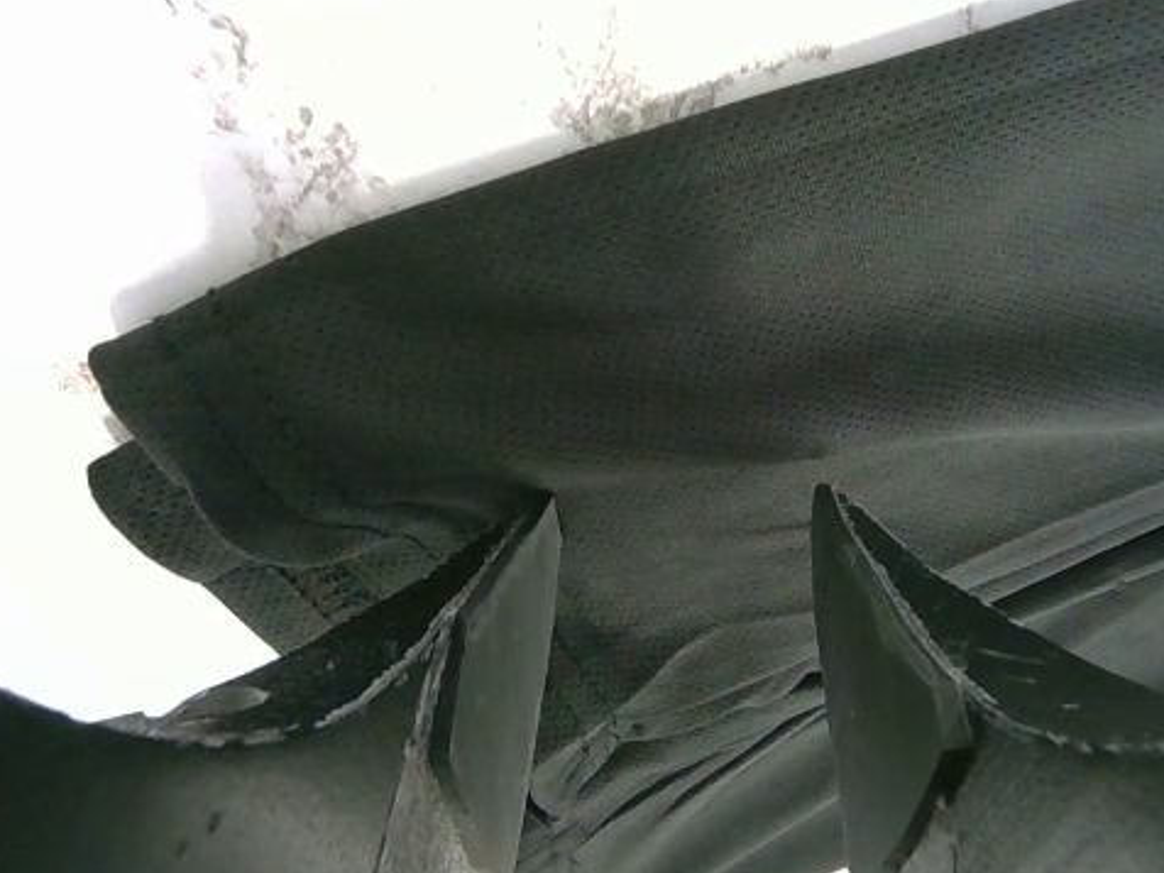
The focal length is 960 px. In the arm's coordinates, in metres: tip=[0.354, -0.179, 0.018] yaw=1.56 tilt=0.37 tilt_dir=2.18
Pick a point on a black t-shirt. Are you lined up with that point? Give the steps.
Black t-shirt: at (1042, 282)
Where the gripper would land: (673, 504)
Gap right in the picture ≈ 0.060 m
Gap up in the picture ≈ 0.030 m
Picture right, in the arm's axes = (cos(yaw), sin(yaw)) = (cos(1.56), sin(1.56)) = (0.011, 1.000)
Picture up, in the arm's axes = (-sin(yaw), cos(yaw)) = (-1.000, 0.011)
Move = gap right · picture right + gap up · picture up = 0.060 · (0.011, 1.000) + 0.030 · (-1.000, 0.011) = (-0.029, 0.060) m
Target = tip + move = (0.354, -0.179) + (-0.029, 0.060) = (0.325, -0.119) m
Distance to move = √((-0.029)² + 0.060²) = 0.067 m
Lined up (within 0.02 m)? 0.067 ≥ 0.02, so no
